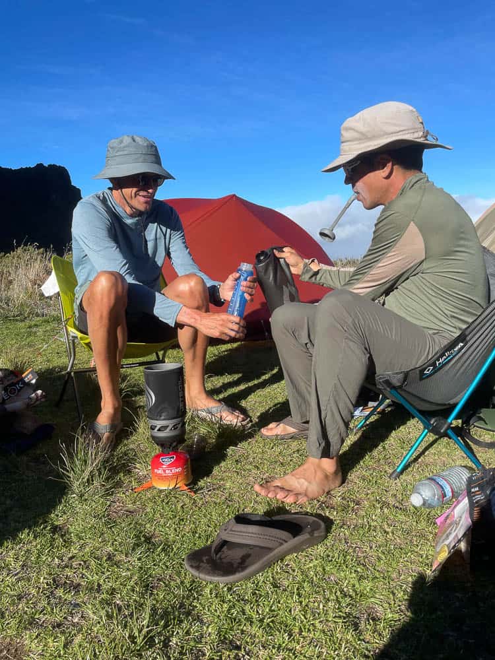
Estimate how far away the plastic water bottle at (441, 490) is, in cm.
214.6
